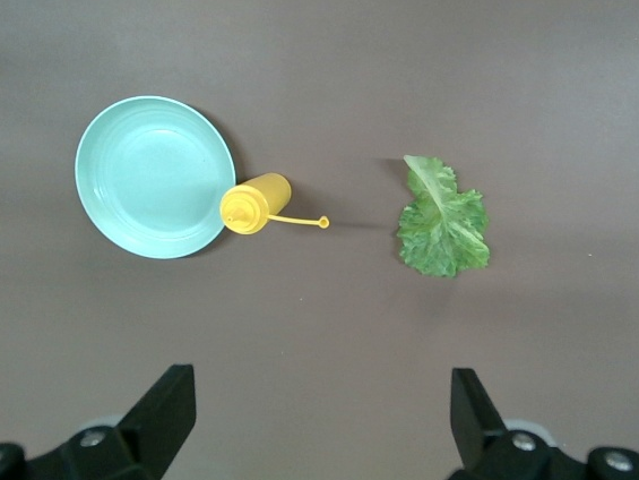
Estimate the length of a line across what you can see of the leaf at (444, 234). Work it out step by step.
Physical size ≈ 13.7 cm
Endpoints: (441, 275), (449, 168)
Size in the image = sqrt((449 - 441)^2 + (275 - 168)^2) = 107 px
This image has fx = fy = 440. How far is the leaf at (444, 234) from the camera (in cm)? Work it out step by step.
Distance from the camera = focal length * physical size / size in the image = 440 * 13.7 / 107 = 56.3 cm
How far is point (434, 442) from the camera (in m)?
0.621
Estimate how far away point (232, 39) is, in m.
0.519
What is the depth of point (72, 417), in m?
0.630
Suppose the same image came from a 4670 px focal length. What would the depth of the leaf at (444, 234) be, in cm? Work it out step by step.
Distance from the camera = focal length * physical size / size in the image = 4670 * 13.7 / 107 = 597.9 cm
